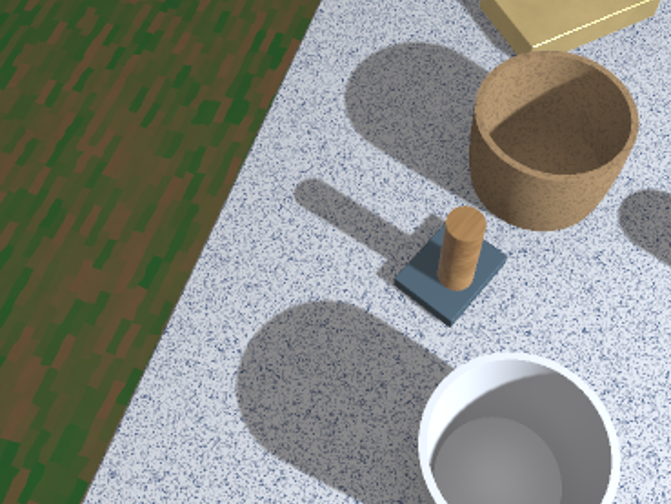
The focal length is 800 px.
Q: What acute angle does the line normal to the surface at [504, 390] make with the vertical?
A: 83°
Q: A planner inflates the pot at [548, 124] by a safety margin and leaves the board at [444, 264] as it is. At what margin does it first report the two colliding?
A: 24 mm
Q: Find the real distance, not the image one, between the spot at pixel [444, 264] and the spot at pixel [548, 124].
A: 161 mm
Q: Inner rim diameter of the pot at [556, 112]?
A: 96 mm
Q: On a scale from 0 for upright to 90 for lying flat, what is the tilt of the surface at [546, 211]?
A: 4°
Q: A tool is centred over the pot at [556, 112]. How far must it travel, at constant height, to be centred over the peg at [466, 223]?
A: 108 mm
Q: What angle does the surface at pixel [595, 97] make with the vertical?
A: 2°
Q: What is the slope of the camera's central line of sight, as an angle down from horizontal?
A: 63°
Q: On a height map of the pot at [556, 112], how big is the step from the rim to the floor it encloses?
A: 66 mm
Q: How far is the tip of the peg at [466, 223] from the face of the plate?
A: 69 mm
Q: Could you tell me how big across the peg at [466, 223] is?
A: 24 mm
